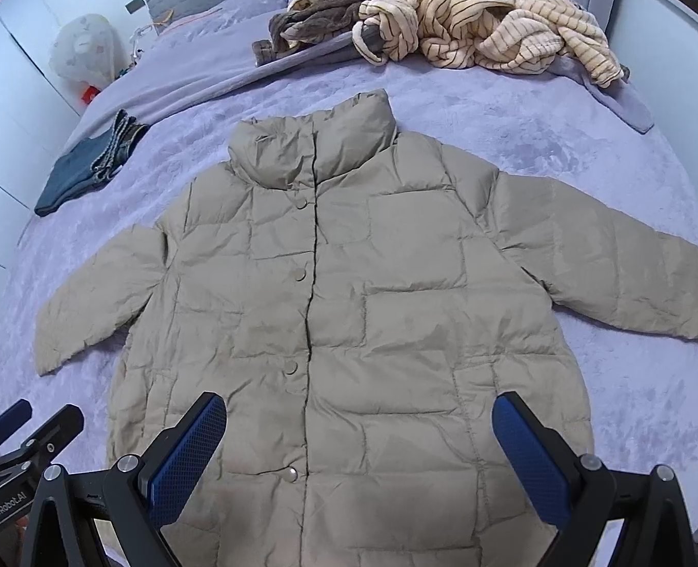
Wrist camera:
| the spot at pixel 259,427 distance from lens | 27 cm |
| the spot at pixel 401,492 z distance from camera | 22 cm |
| camera range to the spot at pixel 503,62 | 44 cm |
| estimated 3D distance, the spot at pixel 600,148 to the spot at pixel 503,62 | 25 cm |
| the spot at pixel 580,433 / the spot at pixel 579,97 distance | 59 cm |
| the spot at pixel 525,497 to the spot at pixel 259,427 straight line | 25 cm |
| closest between the spot at pixel 600,148 and the spot at pixel 525,497 | the spot at pixel 525,497 |
| distance camera to the spot at pixel 580,433 | 20 cm |
